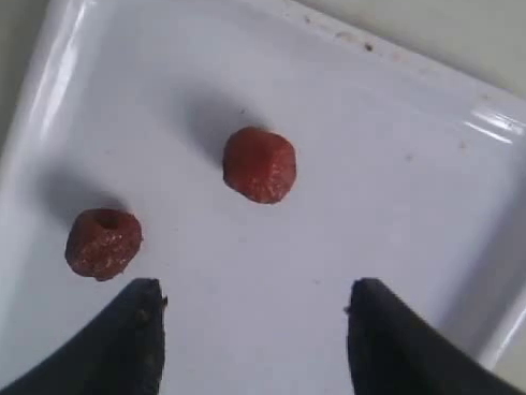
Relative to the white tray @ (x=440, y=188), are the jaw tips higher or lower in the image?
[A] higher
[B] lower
B
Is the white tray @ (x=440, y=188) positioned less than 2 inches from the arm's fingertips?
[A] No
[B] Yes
A
